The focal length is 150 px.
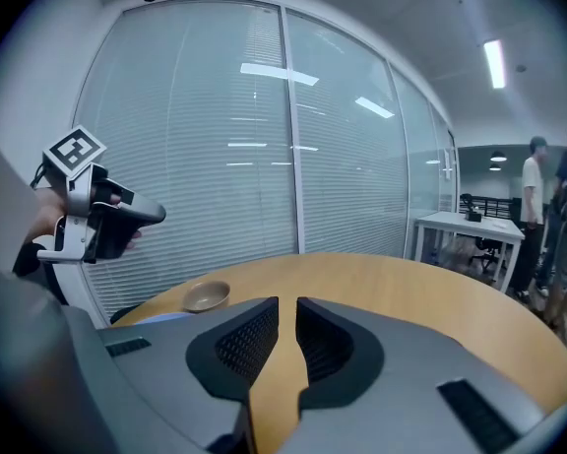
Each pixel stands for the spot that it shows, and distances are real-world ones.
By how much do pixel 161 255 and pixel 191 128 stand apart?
0.531m

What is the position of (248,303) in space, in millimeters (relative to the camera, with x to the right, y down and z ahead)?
(-24, 53, 96)

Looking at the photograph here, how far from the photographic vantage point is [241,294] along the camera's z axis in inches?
16.55

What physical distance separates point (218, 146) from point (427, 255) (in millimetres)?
2238

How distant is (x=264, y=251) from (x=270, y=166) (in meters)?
0.384

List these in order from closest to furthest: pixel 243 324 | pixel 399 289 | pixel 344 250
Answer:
pixel 243 324
pixel 399 289
pixel 344 250

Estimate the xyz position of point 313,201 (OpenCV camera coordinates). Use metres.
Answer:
(0.147, -0.126, 0.717)

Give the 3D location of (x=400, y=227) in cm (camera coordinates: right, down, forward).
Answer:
(98.2, 0.5, 105.6)

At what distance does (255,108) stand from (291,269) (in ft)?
2.328

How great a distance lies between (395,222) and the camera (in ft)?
3.330

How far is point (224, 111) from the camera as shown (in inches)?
20.45

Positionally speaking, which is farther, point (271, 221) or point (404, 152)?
point (404, 152)

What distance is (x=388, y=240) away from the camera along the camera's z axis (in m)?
1.012

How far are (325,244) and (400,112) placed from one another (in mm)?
1358

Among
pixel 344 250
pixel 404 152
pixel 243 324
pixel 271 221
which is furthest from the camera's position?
pixel 404 152

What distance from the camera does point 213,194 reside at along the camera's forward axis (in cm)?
56.9

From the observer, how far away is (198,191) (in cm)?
54.6

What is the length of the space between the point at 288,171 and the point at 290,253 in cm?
39.4

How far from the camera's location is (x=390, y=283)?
0.387m

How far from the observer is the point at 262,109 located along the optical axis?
0.570 metres

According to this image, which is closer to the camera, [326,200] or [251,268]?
[251,268]

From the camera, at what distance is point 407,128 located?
0.943 meters

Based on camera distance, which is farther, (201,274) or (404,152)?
(404,152)
